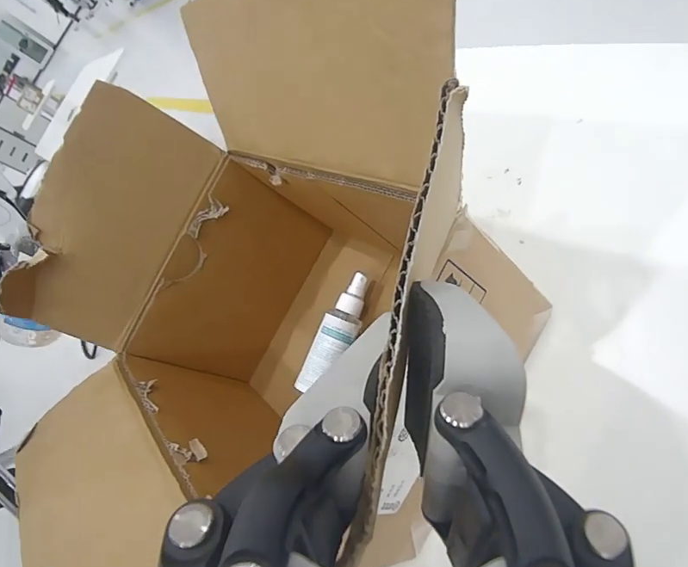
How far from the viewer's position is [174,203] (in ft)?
1.390

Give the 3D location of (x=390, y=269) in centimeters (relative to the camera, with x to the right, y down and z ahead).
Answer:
(4.7, -1.5, 43.9)

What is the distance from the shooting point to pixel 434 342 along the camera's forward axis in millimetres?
99

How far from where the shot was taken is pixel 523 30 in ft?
4.253

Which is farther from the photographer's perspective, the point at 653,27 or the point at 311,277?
the point at 653,27

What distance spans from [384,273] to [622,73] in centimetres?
29.5

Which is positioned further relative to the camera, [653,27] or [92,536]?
[653,27]

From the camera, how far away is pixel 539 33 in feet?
4.076

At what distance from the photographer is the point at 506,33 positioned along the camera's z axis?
1.338 meters

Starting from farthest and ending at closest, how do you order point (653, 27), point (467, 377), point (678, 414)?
point (653, 27) > point (678, 414) > point (467, 377)

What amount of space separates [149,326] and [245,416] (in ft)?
0.439

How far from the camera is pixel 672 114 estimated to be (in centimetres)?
29.9

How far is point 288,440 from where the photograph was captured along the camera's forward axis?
84mm

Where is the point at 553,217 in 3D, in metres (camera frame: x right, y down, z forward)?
(0.179, -0.059, 0.339)

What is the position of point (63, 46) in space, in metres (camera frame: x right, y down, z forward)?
(-3.634, -3.076, 5.836)

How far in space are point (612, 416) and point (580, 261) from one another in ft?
0.404

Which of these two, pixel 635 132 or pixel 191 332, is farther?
pixel 191 332

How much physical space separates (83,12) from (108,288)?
6983 millimetres

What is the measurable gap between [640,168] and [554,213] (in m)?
0.076

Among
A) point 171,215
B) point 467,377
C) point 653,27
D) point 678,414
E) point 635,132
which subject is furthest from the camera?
point 653,27

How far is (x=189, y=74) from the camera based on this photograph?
135.14 inches

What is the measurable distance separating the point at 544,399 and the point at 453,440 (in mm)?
252

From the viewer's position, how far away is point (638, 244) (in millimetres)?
282
